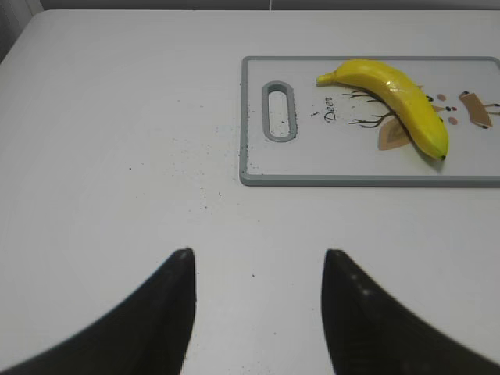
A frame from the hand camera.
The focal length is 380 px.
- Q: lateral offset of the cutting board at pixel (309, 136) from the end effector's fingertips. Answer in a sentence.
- It comes to 6.5 cm right.
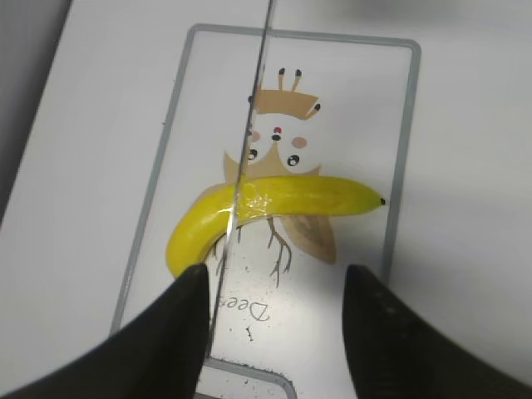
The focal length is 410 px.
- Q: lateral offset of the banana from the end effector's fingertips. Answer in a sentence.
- It comes to 0.4 cm right.
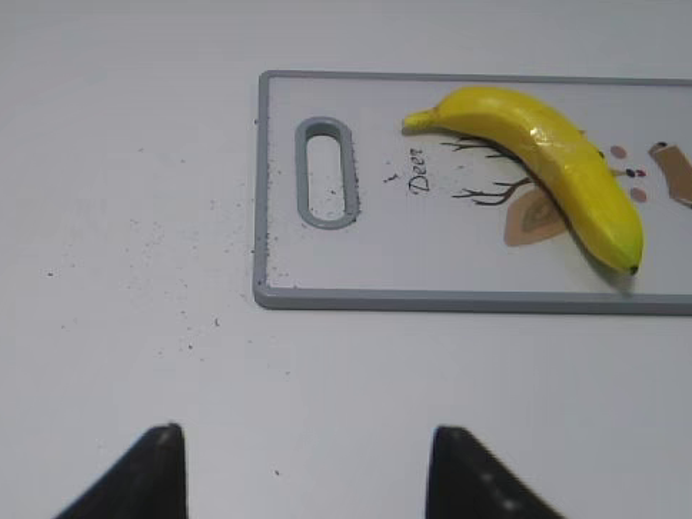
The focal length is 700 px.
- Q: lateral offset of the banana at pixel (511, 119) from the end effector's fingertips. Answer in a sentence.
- It comes to 14.3 cm right.
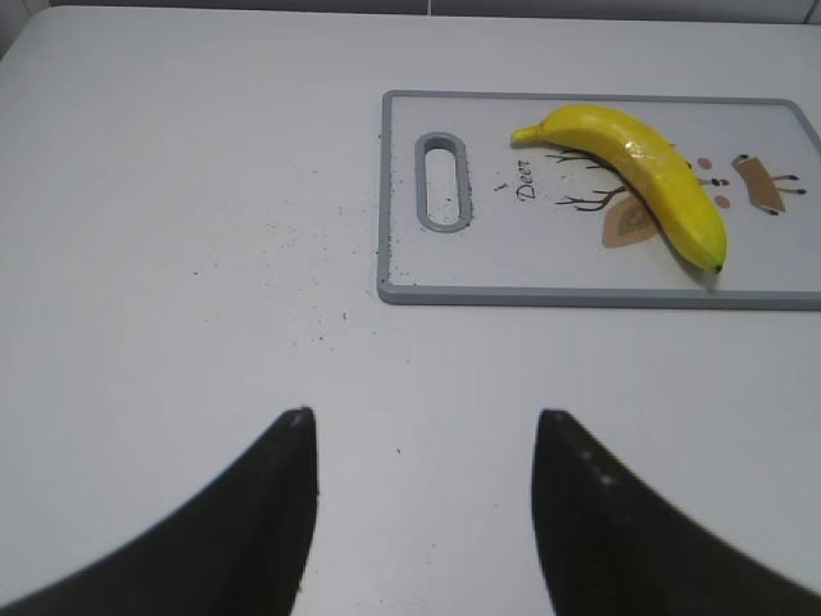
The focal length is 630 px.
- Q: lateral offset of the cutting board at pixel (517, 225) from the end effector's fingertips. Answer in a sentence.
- It comes to 7.1 cm right.
